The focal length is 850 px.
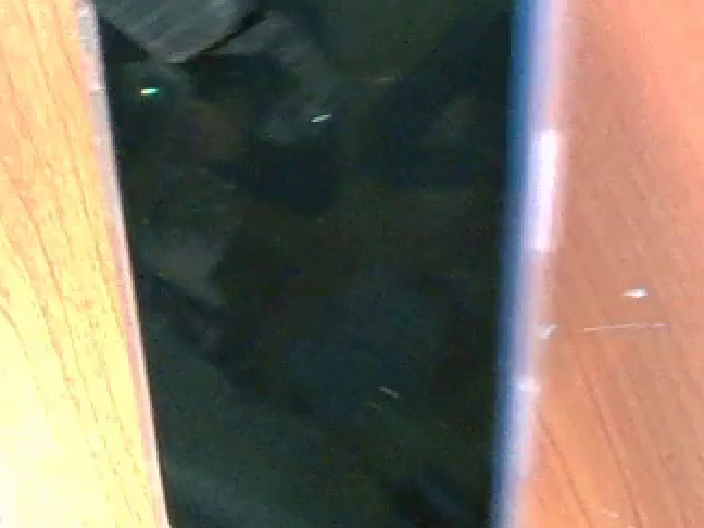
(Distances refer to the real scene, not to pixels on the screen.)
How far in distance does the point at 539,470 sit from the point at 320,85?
0.19 metres

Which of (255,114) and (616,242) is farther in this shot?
(616,242)

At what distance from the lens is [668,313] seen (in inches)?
11.42

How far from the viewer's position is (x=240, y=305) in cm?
14.8

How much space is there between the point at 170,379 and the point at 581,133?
193 millimetres

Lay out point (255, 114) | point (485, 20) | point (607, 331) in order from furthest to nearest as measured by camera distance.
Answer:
1. point (607, 331)
2. point (255, 114)
3. point (485, 20)

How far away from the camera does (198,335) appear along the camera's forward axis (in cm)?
15.5

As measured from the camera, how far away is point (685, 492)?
0.28 metres

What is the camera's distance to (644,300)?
29.0 cm

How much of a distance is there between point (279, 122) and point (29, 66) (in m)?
0.19

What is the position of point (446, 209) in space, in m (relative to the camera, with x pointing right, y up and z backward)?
(0.014, 0.008, -0.124)

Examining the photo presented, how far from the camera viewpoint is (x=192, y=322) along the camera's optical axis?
154mm

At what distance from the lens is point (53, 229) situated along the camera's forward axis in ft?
0.90

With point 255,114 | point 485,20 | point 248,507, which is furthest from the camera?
point 248,507

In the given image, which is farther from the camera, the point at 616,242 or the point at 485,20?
the point at 616,242

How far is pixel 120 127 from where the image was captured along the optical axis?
141 mm

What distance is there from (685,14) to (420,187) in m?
0.24

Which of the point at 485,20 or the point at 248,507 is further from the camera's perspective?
the point at 248,507

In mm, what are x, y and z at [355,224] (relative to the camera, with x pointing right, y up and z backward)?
(1, 6, -132)

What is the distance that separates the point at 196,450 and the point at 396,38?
0.09 metres

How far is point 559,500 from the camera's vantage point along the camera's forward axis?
273mm

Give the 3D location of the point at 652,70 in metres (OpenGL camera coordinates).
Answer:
(0.113, 0.073, -0.310)

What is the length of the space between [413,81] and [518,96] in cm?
1.5
